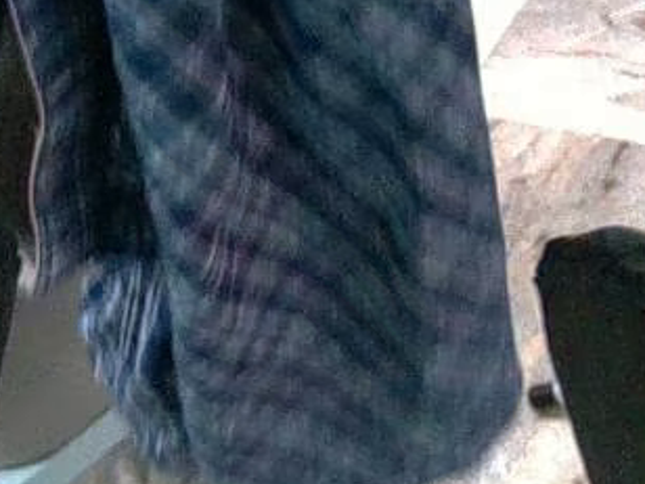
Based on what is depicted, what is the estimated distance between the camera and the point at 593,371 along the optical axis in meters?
0.095

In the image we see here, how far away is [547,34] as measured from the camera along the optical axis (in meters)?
1.325

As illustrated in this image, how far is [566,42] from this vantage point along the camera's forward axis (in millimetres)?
1304

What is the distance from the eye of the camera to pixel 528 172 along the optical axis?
1142 millimetres

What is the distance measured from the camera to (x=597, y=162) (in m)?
1.129

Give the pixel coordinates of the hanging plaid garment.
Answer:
(258, 143)

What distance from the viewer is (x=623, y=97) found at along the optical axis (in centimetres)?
119.7

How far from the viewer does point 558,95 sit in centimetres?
123.1

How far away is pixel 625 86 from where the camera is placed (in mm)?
1208
